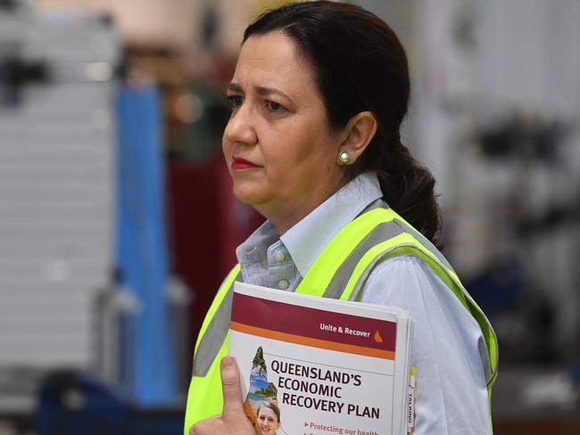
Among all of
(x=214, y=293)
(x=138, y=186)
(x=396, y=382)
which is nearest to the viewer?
(x=396, y=382)

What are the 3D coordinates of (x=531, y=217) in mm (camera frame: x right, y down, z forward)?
(2661, 5, 24281)

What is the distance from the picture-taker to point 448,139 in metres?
23.5

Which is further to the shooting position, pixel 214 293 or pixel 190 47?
pixel 190 47

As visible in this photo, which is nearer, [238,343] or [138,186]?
[238,343]

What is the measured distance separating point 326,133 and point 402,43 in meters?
0.31

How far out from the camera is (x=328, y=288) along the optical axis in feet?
10.7

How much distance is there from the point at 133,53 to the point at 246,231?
347 inches

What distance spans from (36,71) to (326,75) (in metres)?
8.13

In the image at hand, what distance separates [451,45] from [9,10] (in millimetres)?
12215

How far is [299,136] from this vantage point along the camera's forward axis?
3.43 metres

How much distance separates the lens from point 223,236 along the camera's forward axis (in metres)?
13.4

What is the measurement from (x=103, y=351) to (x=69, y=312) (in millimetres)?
394

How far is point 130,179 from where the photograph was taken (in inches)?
444

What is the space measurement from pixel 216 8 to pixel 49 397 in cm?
1716

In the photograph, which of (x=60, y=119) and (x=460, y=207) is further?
(x=460, y=207)

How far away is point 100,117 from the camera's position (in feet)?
37.2

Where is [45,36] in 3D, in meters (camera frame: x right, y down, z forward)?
(-1.25, -0.92, 11.25)

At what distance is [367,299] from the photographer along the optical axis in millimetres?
3170

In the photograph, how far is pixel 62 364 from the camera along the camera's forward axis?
450 inches

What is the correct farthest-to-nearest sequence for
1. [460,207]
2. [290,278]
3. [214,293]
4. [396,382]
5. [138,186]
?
1. [460,207]
2. [214,293]
3. [138,186]
4. [290,278]
5. [396,382]

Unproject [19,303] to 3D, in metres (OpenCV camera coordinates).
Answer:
(-1.42, 0.45, 11.55)

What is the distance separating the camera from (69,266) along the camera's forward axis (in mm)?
11516
